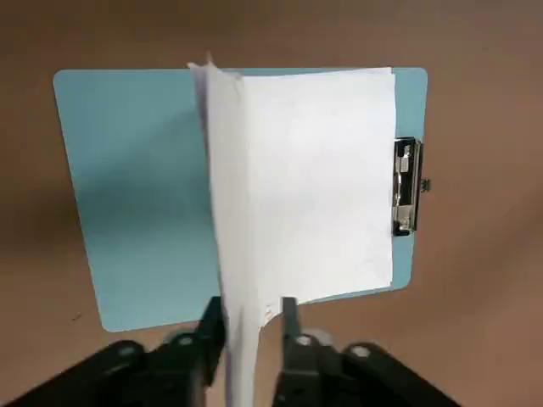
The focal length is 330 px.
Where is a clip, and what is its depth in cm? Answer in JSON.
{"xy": [406, 186], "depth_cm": 32.1}
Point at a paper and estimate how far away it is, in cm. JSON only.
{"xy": [315, 186], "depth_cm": 30.4}
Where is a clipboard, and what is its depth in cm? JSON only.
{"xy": [136, 194], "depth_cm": 27.3}
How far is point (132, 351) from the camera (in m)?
0.104
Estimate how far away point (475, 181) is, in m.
0.342
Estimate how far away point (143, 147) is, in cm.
26.5
